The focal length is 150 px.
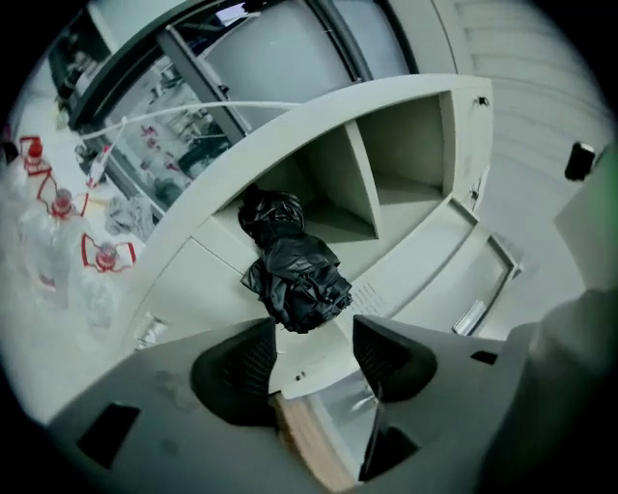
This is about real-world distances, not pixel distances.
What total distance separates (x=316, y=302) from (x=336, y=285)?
2.4 cm

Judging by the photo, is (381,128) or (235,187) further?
(381,128)

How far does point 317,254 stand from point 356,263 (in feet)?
0.658

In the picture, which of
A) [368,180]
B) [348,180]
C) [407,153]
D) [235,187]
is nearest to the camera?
[235,187]

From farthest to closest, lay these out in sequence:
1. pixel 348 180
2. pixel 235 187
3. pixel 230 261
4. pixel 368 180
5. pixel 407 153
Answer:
1. pixel 407 153
2. pixel 348 180
3. pixel 368 180
4. pixel 230 261
5. pixel 235 187

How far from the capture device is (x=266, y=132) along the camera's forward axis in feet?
0.315

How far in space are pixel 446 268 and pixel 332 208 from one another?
36.1 cm

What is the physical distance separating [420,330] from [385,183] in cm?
47.1

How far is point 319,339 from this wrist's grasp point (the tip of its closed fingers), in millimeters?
306

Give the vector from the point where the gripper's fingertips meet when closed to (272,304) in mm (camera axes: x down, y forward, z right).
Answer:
(1, 18, -43)

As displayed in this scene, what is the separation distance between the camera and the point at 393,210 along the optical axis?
34.9cm

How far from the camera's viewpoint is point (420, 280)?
24.0 cm

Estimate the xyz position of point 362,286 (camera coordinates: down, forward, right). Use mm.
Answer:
(79, 275, 102)

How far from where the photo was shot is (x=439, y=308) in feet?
0.668

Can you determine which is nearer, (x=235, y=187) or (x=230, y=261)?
(x=235, y=187)

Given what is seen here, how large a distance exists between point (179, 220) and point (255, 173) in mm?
80

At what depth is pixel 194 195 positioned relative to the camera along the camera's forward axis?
3.86 inches

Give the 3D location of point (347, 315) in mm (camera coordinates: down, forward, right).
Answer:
(135, 262, 70)

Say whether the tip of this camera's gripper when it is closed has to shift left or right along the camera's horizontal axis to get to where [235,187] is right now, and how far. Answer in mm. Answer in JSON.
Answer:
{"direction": "left", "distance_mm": 72}

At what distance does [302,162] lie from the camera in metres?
0.464

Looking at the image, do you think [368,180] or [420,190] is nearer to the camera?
[368,180]

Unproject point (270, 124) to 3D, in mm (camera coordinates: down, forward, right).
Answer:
(-97, 94, -32)

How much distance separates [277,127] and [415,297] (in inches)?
12.70

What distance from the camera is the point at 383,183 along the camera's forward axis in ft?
1.397

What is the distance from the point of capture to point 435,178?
0.935 ft

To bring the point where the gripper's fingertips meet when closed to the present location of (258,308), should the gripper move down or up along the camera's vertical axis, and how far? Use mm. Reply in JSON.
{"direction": "down", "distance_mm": 38}

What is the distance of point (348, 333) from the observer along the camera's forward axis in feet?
0.807
